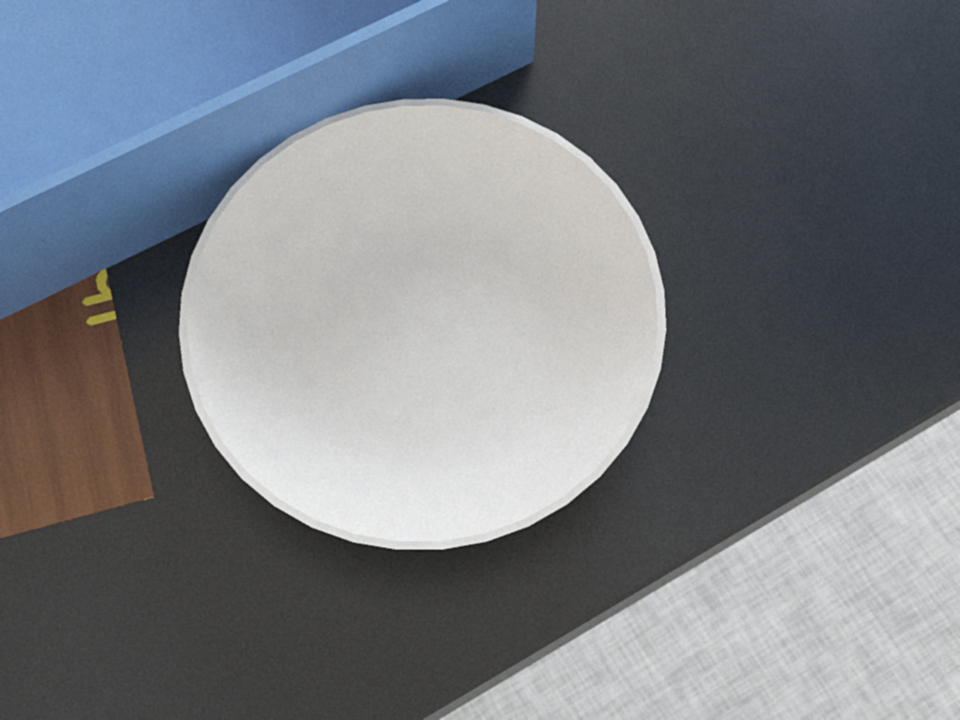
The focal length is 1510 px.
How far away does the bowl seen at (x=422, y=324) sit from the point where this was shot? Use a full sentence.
The z-distance from the camera to the bowl seen at (x=422, y=324) is 60.9 cm.
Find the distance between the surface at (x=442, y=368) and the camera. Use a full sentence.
The image puts the surface at (x=442, y=368) at a depth of 60.2 cm.
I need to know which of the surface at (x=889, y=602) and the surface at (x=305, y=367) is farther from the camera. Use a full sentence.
Of the surface at (x=889, y=602) and the surface at (x=305, y=367), the one farther from the camera is the surface at (x=889, y=602).
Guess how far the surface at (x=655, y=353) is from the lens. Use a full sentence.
From the viewpoint of this photo, the surface at (x=655, y=353) is 57.0 cm away.
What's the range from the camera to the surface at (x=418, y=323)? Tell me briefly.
The depth of the surface at (x=418, y=323) is 60.9 cm.
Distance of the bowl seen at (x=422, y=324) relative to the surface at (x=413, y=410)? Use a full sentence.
A string stretched from the surface at (x=413, y=410) to the bowl seen at (x=422, y=324) would measure 3.7 cm.
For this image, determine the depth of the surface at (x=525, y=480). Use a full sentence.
The distance from the camera to the surface at (x=525, y=480) is 57.2 cm.
